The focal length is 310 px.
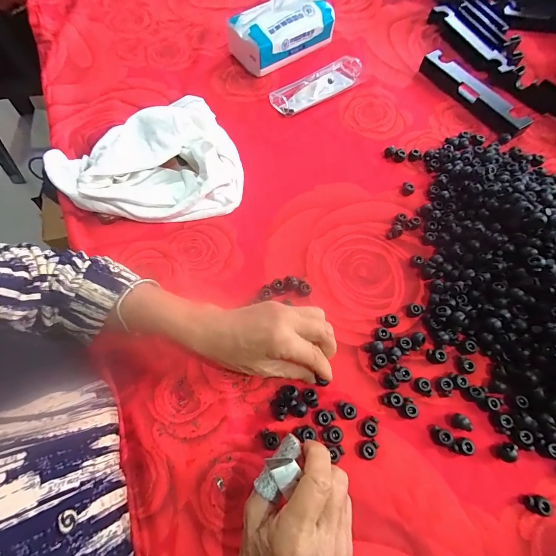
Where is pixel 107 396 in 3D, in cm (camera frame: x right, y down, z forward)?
(-15.6, 10.8, 28.4)

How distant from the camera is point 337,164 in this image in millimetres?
435

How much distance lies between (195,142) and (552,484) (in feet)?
1.734

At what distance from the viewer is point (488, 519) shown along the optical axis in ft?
0.890

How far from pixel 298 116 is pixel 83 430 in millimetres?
466

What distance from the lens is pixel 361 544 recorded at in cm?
26.4

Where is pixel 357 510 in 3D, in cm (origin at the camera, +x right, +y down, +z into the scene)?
(7.0, 20.4, 27.2)

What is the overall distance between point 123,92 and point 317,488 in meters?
0.590

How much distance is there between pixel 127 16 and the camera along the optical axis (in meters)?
0.574

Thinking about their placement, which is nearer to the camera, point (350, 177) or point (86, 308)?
point (86, 308)

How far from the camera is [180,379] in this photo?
32.0cm

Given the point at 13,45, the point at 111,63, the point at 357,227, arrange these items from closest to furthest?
1. the point at 357,227
2. the point at 111,63
3. the point at 13,45

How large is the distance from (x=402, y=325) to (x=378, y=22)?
0.571m

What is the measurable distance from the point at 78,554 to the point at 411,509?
25.8cm

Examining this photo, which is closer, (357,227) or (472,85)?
(357,227)

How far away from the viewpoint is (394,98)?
48.9 cm

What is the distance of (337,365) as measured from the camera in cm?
33.4

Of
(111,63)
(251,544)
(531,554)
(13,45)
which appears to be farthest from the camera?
(13,45)

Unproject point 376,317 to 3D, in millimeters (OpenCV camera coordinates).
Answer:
(111, 45, 351)

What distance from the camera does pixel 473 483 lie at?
0.926 feet

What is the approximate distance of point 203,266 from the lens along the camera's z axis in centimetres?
37.5

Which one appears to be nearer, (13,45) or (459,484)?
(459,484)

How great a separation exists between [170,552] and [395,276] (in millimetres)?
342
